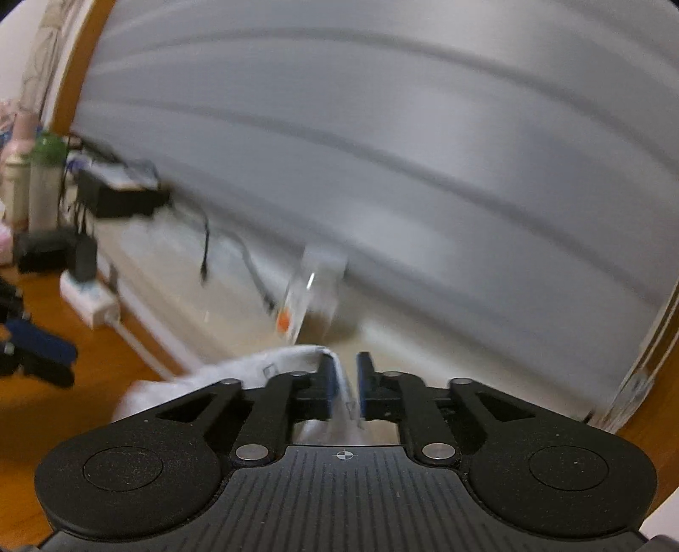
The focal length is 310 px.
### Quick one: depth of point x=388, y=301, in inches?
11.1

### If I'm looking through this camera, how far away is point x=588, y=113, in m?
0.177

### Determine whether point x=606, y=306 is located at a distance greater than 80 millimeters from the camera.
yes

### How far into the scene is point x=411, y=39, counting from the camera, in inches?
9.0

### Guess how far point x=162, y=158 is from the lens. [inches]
15.6

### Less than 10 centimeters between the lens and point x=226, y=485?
yes

